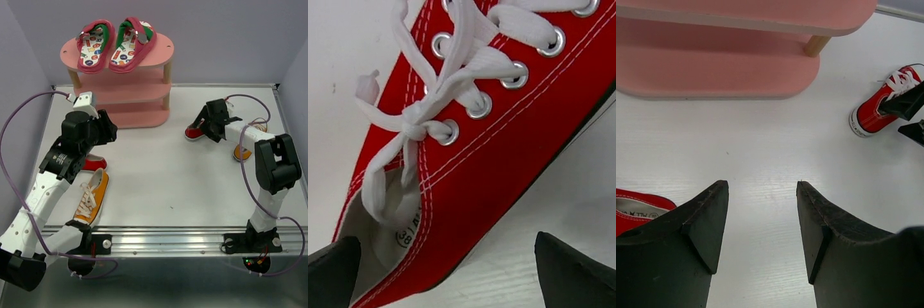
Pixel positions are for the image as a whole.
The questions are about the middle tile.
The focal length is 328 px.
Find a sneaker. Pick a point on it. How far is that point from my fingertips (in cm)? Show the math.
Where the fingertips would meet: at (446, 242), depth ≈ 14.9 cm
Sneaker: at (498, 124), depth ≈ 11.6 cm
Forward = object depth - fingertip depth = 11.6 - 14.9 = -3.3 cm
Right of the fingertips ≈ 1.9 cm
Down from the fingertips ≈ -4.6 cm
Total distance = sqrt(forward^2 + right^2 + down^2) = sqrt((-3.3)^2 + 1.9^2 + (-4.6)^2) = 6.0 cm
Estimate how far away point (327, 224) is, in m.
0.236
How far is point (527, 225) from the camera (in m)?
0.178
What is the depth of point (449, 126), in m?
0.119
